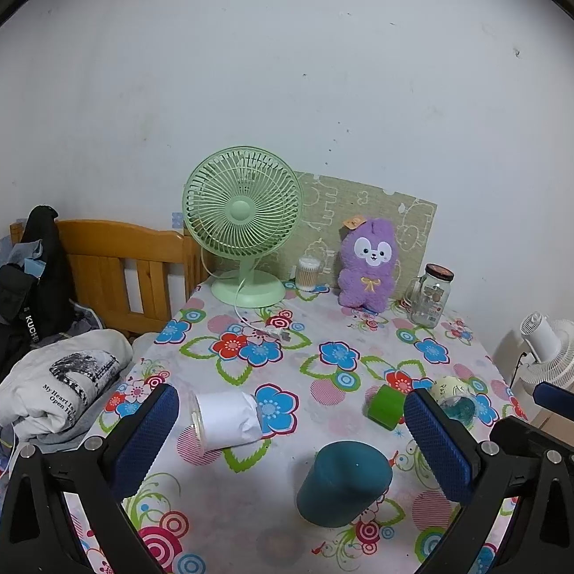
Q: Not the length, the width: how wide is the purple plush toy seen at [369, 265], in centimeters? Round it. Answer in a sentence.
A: Width-wise, the purple plush toy seen at [369, 265] comes in at 13 cm.
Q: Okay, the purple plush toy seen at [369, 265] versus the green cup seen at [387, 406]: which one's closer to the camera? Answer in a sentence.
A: From the camera's viewpoint, the closer of the purple plush toy seen at [369, 265] and the green cup seen at [387, 406] is the green cup.
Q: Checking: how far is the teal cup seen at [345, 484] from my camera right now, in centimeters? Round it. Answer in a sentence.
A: From the lens, the teal cup seen at [345, 484] is about 17 cm away.
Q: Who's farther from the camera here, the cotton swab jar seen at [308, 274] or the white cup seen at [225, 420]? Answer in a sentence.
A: Of the cotton swab jar seen at [308, 274] and the white cup seen at [225, 420], the one sitting further away is the cotton swab jar.
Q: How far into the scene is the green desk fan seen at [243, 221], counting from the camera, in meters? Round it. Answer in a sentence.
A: Along the camera's viewing axis, the green desk fan seen at [243, 221] is 0.46 m out.
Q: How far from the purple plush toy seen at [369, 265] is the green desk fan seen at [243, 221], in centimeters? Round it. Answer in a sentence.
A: The segment joining the green desk fan seen at [243, 221] and the purple plush toy seen at [369, 265] has a length of 31 cm.
